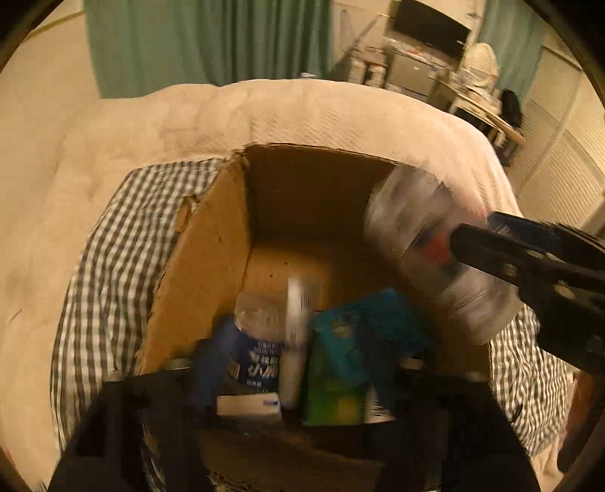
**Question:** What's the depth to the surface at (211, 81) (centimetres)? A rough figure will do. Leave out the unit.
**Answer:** 142

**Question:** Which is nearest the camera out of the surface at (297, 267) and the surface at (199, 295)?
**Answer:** surface at (199, 295)

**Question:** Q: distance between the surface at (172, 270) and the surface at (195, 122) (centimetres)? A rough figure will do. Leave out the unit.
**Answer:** 40

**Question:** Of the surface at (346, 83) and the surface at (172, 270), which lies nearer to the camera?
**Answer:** surface at (172, 270)

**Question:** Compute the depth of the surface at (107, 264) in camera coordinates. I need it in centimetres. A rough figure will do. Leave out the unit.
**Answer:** 24

